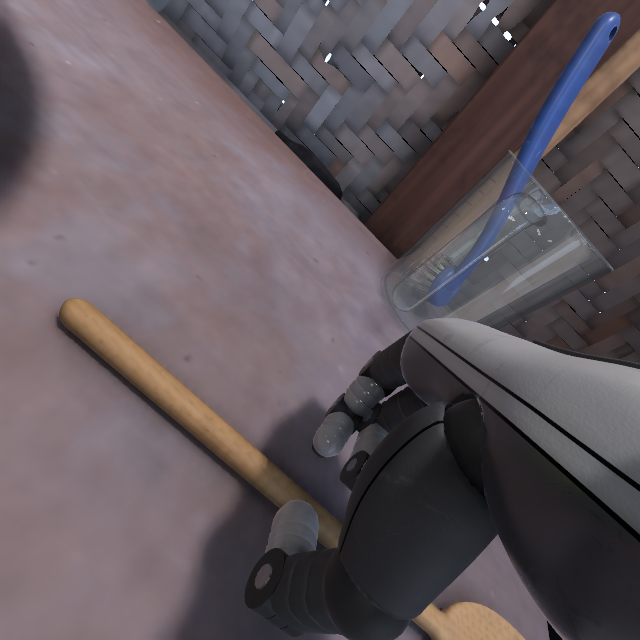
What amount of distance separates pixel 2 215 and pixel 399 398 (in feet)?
0.60

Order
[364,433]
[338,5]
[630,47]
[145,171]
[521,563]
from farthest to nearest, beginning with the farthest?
[338,5]
[630,47]
[145,171]
[364,433]
[521,563]

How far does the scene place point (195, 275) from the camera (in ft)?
0.69

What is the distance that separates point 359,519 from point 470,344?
50mm

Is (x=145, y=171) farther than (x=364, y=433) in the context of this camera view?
Yes

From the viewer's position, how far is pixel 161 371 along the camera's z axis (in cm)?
15.2

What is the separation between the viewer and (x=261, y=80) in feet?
1.59

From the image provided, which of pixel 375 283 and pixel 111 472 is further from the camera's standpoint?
pixel 375 283

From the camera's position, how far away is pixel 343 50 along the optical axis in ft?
1.44

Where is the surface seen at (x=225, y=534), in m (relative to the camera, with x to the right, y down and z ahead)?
(-0.036, 0.082, 0.145)

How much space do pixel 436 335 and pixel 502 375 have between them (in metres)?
0.04

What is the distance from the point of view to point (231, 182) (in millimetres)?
290

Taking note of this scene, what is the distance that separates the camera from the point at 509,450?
0.06 m

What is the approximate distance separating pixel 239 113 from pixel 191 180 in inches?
6.11

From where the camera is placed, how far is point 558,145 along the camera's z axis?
16.36 inches

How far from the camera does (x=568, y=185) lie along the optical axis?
429 mm

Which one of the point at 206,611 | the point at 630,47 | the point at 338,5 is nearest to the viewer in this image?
the point at 206,611

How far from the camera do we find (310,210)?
0.35 meters

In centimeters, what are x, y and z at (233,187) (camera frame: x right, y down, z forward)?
(-6.5, -10.0, 28.8)

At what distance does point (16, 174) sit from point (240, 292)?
0.383 feet

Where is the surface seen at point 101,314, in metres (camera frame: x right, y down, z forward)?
(-0.086, -0.002, 0.151)

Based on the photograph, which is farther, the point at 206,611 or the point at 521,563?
the point at 206,611

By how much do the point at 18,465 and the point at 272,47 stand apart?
1.684 ft
